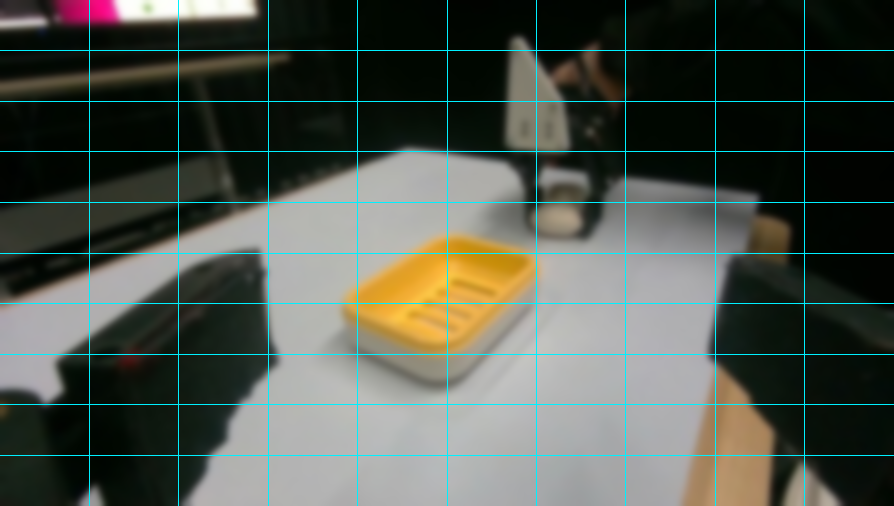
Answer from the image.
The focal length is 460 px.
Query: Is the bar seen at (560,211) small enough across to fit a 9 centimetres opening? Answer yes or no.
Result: Yes.
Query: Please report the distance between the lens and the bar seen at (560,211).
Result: That's 43.5 centimetres.
